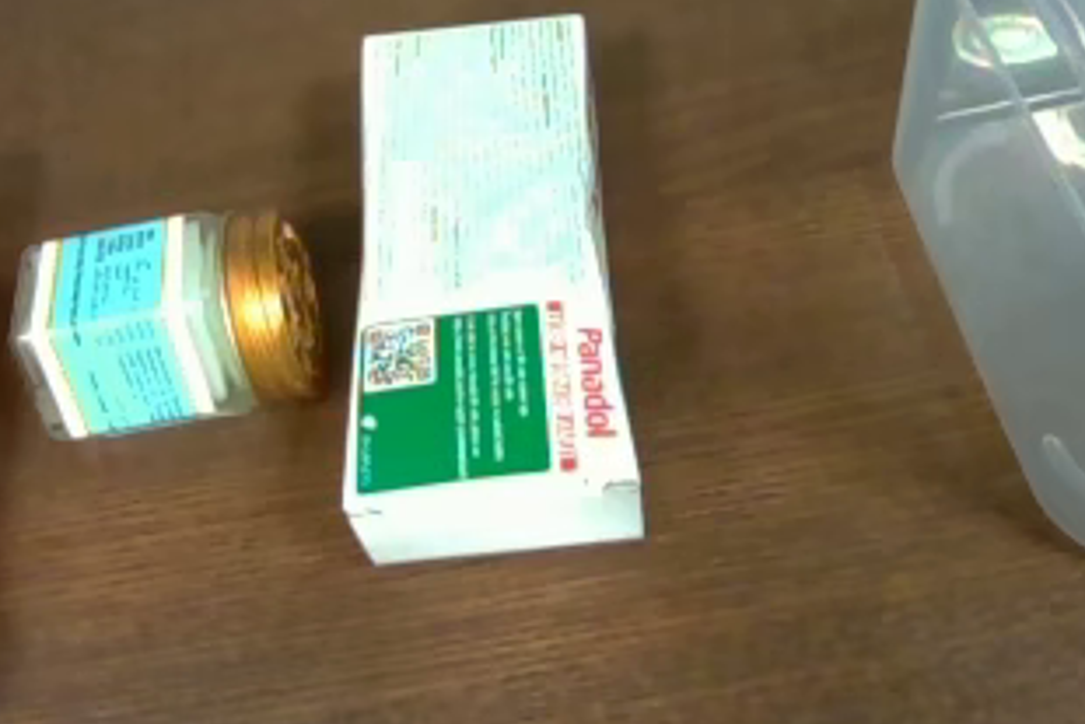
### What size is the small jar along its longest edge? Answer in centimeters. Number only.
5.6

### Could you tell me whether the white-and-green carton would fit into a gap 3cm wide?
no

### Any idea how wide the small jar is? Answer in centimeters. Number only.
3.9

### What's the distance to the white-and-green carton from the camera position? Answer in centimeters. Number only.
19.8

